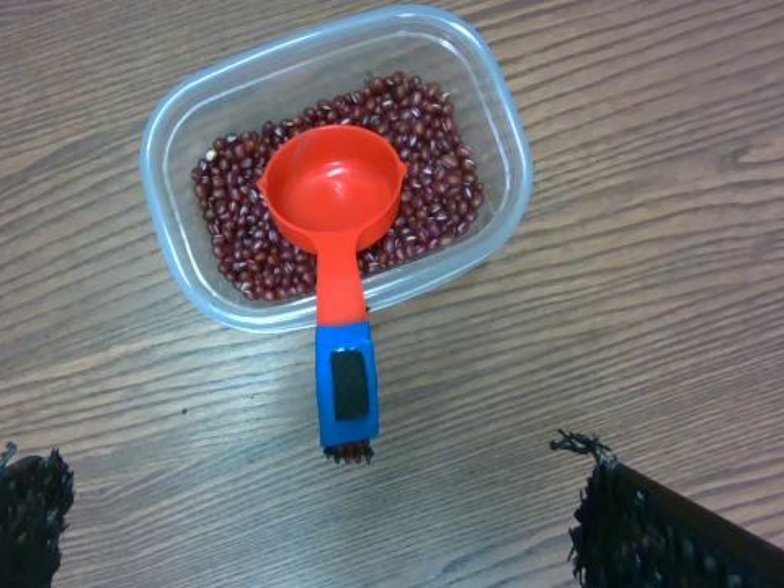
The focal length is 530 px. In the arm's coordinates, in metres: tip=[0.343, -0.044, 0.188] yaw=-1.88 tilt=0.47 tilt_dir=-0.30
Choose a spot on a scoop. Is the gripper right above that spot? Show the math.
Scoop: at (329, 182)
Going straight down, the gripper lands at: (331, 396)
Gap right in the picture ~ -0.003 m
Gap up in the picture ~ 0.096 m
Picture right, in the arm's axes = (cos(yaw), sin(yaw)) = (cos(-1.88), sin(-1.88)) = (-0.304, -0.953)
Picture up, in the arm's axes = (-sin(yaw), cos(yaw)) = (0.953, -0.304)
Move = gap right * picture right + gap up * picture up = -0.003 * (-0.304, -0.953) + 0.096 * (0.953, -0.304) = (0.092, -0.026) m
Goal = tip + move = (0.343, -0.044) + (0.092, -0.026) = (0.435, -0.070) m
Length of the move = sqrt(0.092**2 + (-0.026)**2) = 0.096 m
Lined up (within 0.02 m)? 0.096 >= 0.02, so no
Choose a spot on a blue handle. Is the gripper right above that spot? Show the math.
Blue handle: at (347, 376)
Going straight down, the gripper lands at: (331, 396)
Gap right in the picture ~ 0.005 m
Gap up in the picture ~ 0.007 m
Picture right, in the arm's axes = (cos(yaw), sin(yaw)) = (cos(-1.88), sin(-1.88)) = (-0.304, -0.953)
Picture up, in the arm's axes = (-sin(yaw), cos(yaw)) = (0.953, -0.304)
Move = gap right * picture right + gap up * picture up = 0.005 * (-0.304, -0.953) + 0.007 * (0.953, -0.304) = (0.005, -0.007) m
Goal = tip + move = (0.343, -0.044) + (0.005, -0.007) = (0.348, -0.051) m
Length of the move = sqrt(0.005**2 + (-0.007)**2) = 0.009 m
Lined up (within 0.02 m)? 0.009 < 0.02, so yes
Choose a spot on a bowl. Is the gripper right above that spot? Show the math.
Bowl: at (417, 40)
Going straight down, the gripper lands at: (331, 396)
Gap right in the picture ~ 0.036 m
Gap up in the picture ~ 0.151 m
Picture right, in the arm's axes = (cos(yaw), sin(yaw)) = (cos(-1.88), sin(-1.88)) = (-0.304, -0.953)
Picture up, in the arm's axes = (-sin(yaw), cos(yaw)) = (0.953, -0.304)
Move = gap right * picture right + gap up * picture up = 0.036 * (-0.304, -0.953) + 0.151 * (0.953, -0.304) = (0.133, -0.080) m
Goal = tip + move = (0.343, -0.044) + (0.133, -0.080) = (0.476, -0.124) m
Length of the move = sqrt(0.133**2 + (-0.080)**2) = 0.155 m
Lined up (within 0.02 m)? 0.155 >= 0.02, so no
